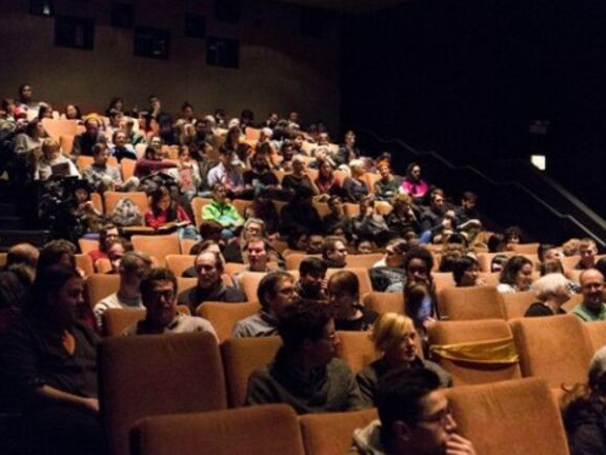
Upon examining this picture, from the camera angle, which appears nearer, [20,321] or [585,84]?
[20,321]

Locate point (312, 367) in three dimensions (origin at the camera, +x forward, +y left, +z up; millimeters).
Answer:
(2533, -31, -435)

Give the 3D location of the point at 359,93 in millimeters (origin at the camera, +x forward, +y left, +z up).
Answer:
(12597, -876, 2085)

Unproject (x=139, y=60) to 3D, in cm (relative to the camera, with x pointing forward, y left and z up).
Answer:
(1120, 224, 229)

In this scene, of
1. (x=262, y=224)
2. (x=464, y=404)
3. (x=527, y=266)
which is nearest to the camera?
(x=464, y=404)

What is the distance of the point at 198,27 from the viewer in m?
11.7

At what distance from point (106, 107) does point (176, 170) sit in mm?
3947

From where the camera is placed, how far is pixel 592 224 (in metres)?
8.57

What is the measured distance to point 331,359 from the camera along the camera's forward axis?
2.63 meters

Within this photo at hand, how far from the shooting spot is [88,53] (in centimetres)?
1081

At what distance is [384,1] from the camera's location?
11665 millimetres

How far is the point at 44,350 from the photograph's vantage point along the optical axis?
2661 millimetres

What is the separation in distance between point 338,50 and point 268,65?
4.29 feet

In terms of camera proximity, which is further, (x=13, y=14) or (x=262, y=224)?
(x=13, y=14)

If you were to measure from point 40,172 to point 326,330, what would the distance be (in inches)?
184

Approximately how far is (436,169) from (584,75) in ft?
6.98

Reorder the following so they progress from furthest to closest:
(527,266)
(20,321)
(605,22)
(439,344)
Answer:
(605,22) > (527,266) > (439,344) > (20,321)

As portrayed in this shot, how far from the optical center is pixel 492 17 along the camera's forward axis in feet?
33.6

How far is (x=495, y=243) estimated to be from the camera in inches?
265

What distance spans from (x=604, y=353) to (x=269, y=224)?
4776 millimetres

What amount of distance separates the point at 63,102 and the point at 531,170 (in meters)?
5.96

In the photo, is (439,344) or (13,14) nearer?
(439,344)

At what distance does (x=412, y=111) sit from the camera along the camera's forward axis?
11.6 m
